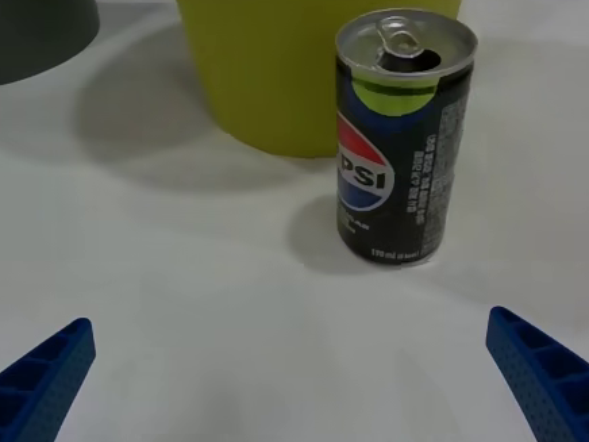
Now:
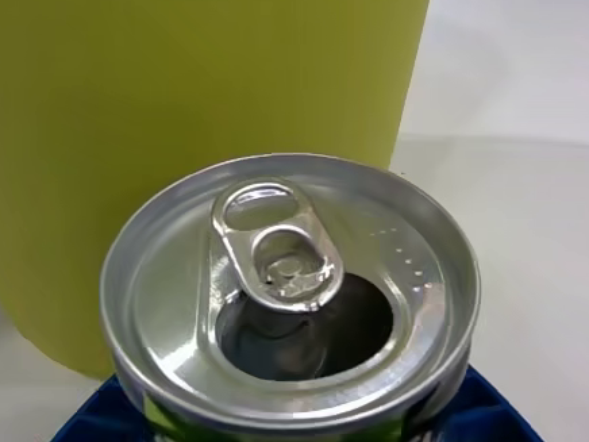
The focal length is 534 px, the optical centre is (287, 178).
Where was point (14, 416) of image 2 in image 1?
[221, 164]
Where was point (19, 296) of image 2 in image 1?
[229, 98]
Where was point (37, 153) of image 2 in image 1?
[261, 8]
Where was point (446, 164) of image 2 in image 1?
[506, 58]
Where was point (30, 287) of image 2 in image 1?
[238, 90]
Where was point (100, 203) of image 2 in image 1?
[286, 36]
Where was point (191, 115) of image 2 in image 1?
out of view
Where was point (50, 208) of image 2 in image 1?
[261, 39]
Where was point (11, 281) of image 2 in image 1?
[227, 88]
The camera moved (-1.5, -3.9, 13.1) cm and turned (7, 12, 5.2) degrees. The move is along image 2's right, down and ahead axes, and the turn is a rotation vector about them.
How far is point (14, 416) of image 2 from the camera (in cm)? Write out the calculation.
Match in image 1: (221, 164)
Lens distortion: small
Without the rotation = (221, 164) rotated by (-7, -12, -5.2) degrees = (104, 242)
Shift in y = 242 - 416 = -174 px
Pixels from centre = 242 - 178 = 64 px
Depth = (focal length * move down - pixels from centre * move ahead) / shift = (534 * (-3.9) - 64 * 13.1) / (-174) = (-2082.6 - 838.4) / (-174) = -2921 / (-174) = 16.8 cm
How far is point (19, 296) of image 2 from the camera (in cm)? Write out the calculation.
Match in image 1: (229, 98)
Lens distortion: small
Without the rotation = (229, 98) rotated by (-7, -12, -5.2) degrees = (108, 173)
Shift in y = 173 - 296 = -123 px
Pixels from centre = 173 - 178 = -5 px
Depth = (focal length * move down - pixels from centre * move ahead) / shift = (534 * (-3.9) - (-5) * 13.1) / (-123) = (-2082.6 - (-65.5)) / (-123) = -2017.1 / (-123) = 16.4 cm
